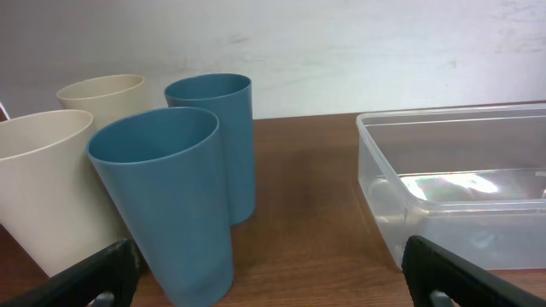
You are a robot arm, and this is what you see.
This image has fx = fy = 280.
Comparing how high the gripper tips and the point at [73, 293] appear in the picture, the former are higher.
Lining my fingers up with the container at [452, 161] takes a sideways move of 25.6 cm right.
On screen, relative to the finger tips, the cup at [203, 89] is higher.
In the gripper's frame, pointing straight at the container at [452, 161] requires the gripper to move down.
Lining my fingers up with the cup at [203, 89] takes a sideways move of 8.5 cm left.
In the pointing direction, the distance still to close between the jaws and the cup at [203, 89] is 26.4 cm.
